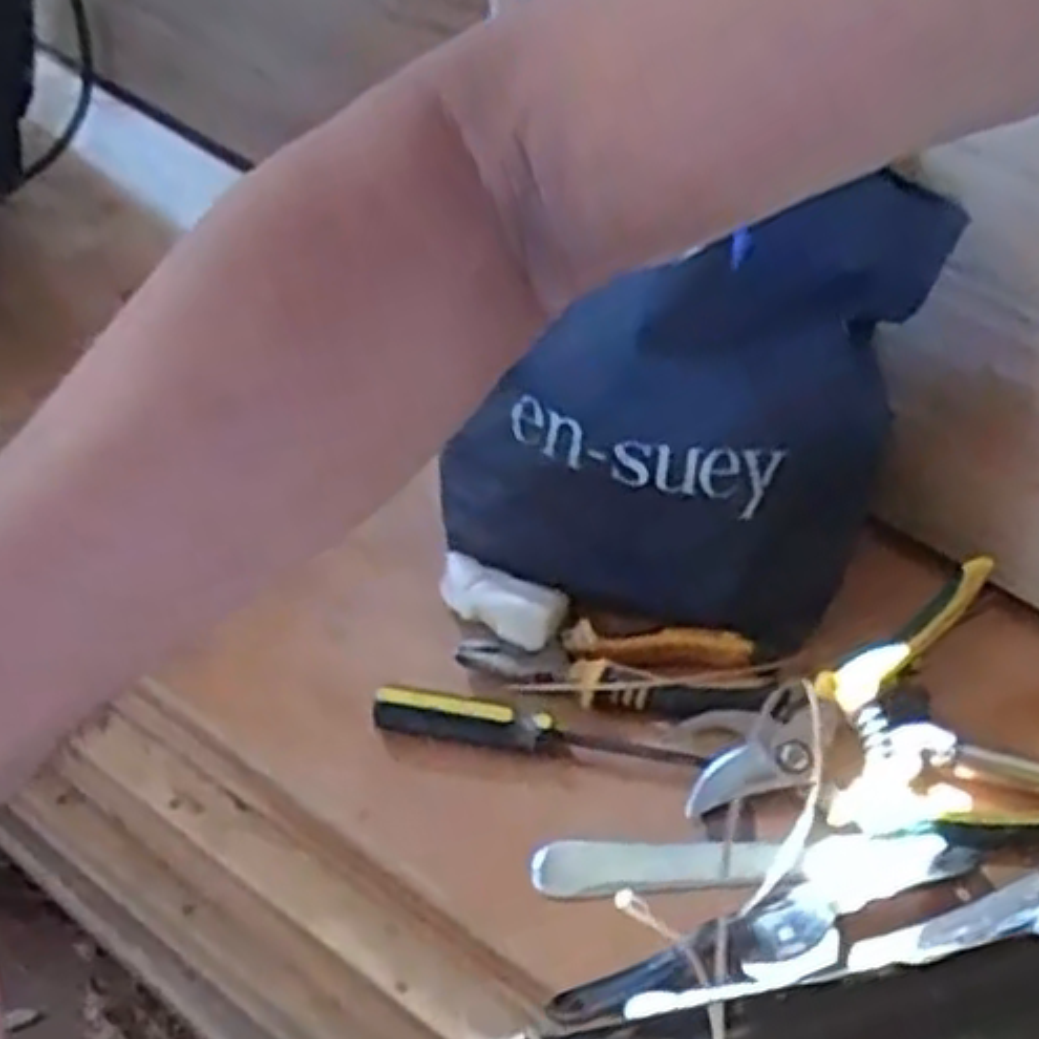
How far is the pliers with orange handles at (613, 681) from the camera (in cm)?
63.3
